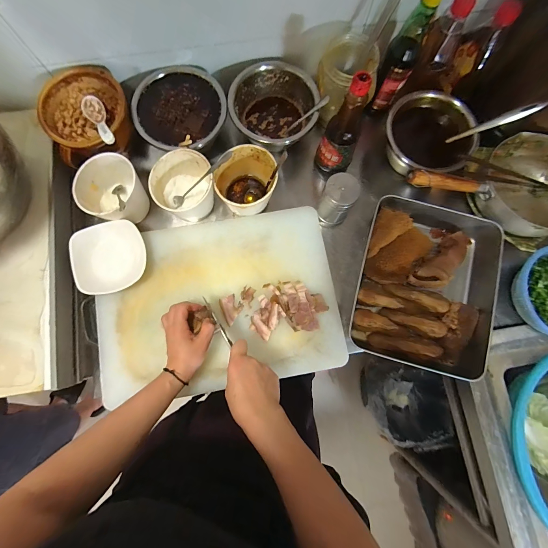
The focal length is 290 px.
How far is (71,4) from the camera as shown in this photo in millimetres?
522

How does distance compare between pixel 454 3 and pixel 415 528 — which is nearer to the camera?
pixel 454 3

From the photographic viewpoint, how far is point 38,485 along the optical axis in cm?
28.7

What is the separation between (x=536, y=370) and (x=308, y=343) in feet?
1.484

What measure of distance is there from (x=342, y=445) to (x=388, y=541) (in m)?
0.373

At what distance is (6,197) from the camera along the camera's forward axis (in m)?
0.459

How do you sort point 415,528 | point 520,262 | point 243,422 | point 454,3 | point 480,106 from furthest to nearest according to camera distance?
point 415,528, point 480,106, point 520,262, point 454,3, point 243,422

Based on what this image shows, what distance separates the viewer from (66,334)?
505 millimetres

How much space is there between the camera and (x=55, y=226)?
0.512 metres

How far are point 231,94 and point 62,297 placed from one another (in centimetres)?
48.7

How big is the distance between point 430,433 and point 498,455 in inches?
21.19

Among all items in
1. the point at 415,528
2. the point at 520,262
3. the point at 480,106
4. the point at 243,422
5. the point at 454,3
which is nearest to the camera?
the point at 243,422

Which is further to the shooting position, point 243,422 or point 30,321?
point 30,321

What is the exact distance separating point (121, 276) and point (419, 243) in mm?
564

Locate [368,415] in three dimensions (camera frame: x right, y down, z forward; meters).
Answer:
(0.398, 0.597, 1.208)

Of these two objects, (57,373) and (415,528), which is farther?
(415,528)

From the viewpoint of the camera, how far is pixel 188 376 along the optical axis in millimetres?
443

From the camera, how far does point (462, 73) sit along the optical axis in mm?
541

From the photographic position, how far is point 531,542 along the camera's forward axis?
49.8 centimetres

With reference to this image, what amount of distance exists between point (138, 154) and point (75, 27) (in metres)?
0.238

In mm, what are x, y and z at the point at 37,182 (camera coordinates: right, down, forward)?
(-442, -171, 537)

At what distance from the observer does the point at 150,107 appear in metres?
0.537

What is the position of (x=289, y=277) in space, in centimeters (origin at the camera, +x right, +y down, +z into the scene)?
(2.9, 0.6, 55.3)
